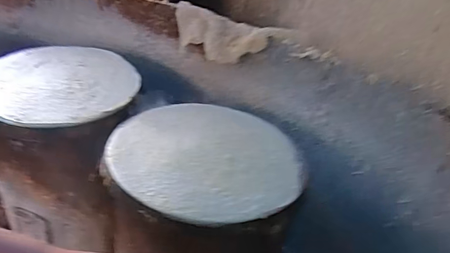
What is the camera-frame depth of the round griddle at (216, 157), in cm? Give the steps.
Edge pixels: (103, 163), (304, 165)
True size across the line of sight ≈ 38.5 cm
Apparent size = √((304 − 103)² + (165 − 163)²) = 201 px
Focal length ≈ 400 px
Distance = focal length × true size ÷ apparent size = 400 × 38.5 ÷ 201 = 76.6 cm
